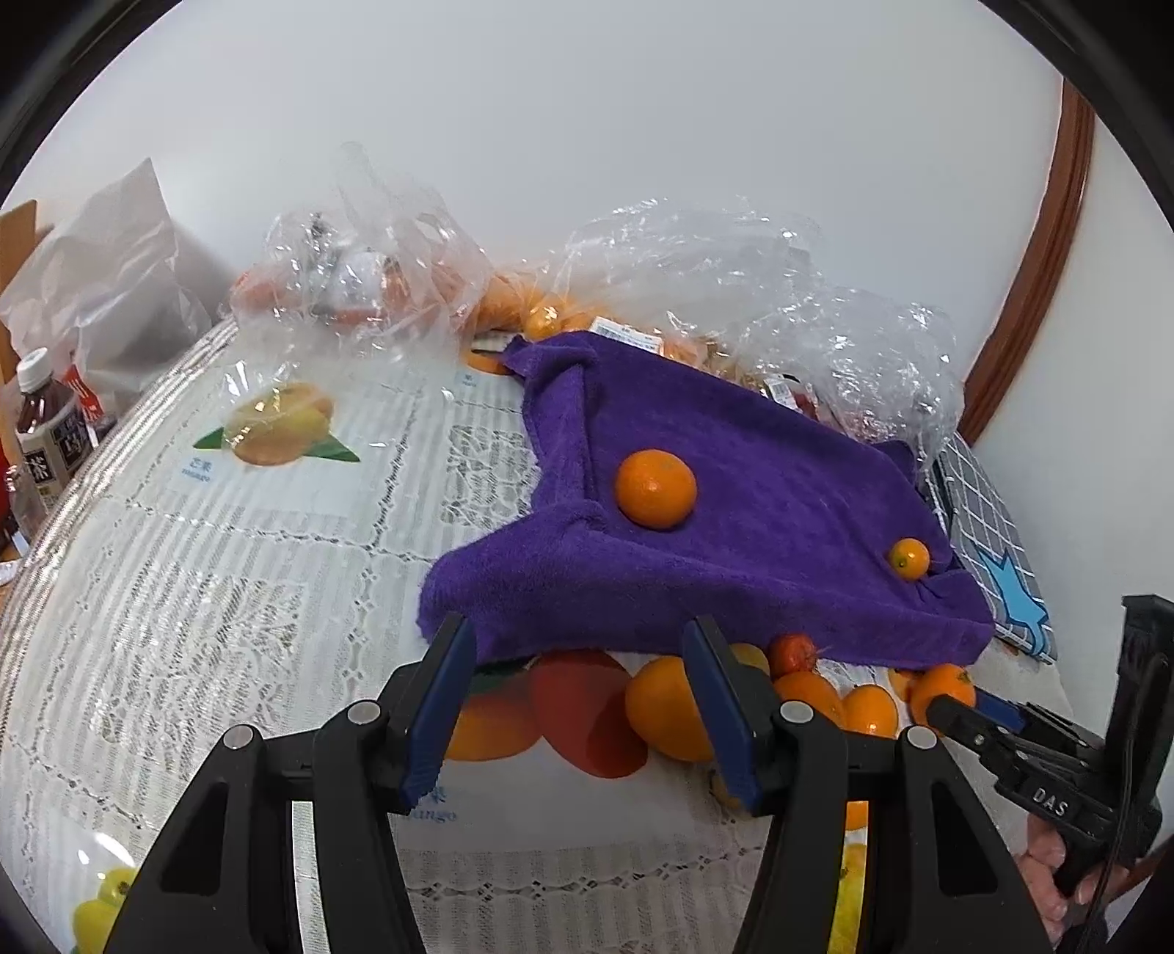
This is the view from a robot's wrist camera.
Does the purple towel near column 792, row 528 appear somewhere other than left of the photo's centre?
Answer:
yes
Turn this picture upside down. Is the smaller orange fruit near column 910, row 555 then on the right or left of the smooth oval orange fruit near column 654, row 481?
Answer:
left
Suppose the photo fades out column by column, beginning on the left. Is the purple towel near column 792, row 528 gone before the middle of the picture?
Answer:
no
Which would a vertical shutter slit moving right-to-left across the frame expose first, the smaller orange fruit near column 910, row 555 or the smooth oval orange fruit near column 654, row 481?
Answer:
the smaller orange fruit
